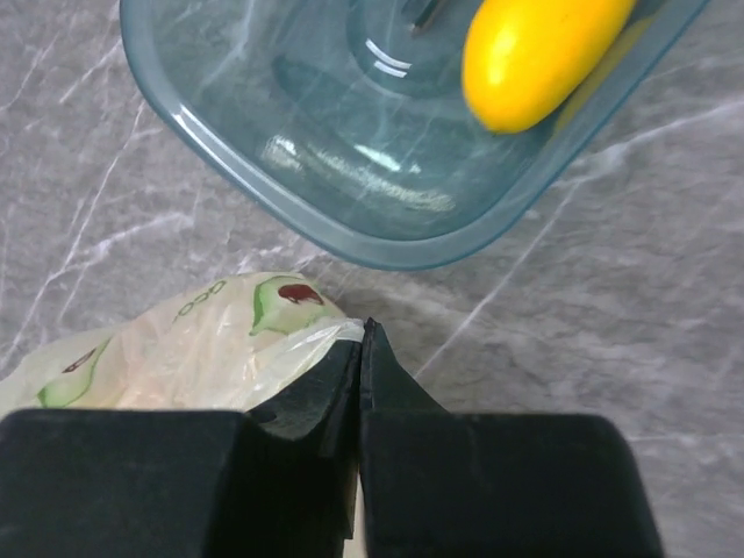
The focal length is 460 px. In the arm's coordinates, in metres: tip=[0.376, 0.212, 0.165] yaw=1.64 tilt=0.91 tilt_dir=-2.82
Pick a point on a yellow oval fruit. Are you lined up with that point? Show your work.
Yellow oval fruit: at (530, 49)
Where the gripper would land if lowered vertically: (447, 304)
Gap right in the image ≈ 0.051 m
Gap up in the image ≈ 0.129 m
Image right, in the arm's axes = (cos(yaw), sin(yaw)) = (cos(1.64), sin(1.64)) = (-0.069, 0.998)
Image up, in the arm's axes = (-sin(yaw), cos(yaw)) = (-0.998, -0.069)
Move = gap right × image right + gap up × image up = 0.051 × (-0.069, 0.998) + 0.129 × (-0.998, -0.069) = (-0.132, 0.042) m
New position = tip + move = (0.376, 0.212) + (-0.132, 0.042) = (0.244, 0.254) m
Length of the move = √((-0.132)² + 0.042²) = 0.139 m
Lined up (within 0.02 m)? 0.139 ≥ 0.02, so no
